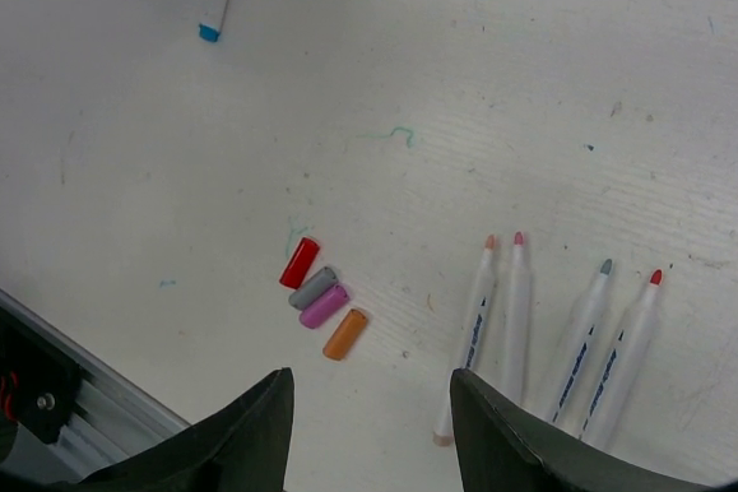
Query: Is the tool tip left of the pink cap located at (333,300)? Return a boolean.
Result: False
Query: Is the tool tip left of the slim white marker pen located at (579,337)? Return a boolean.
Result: True
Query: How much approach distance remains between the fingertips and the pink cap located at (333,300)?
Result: Roughly 10.0 cm.
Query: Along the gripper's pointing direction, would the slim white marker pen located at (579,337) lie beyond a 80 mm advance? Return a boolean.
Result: False
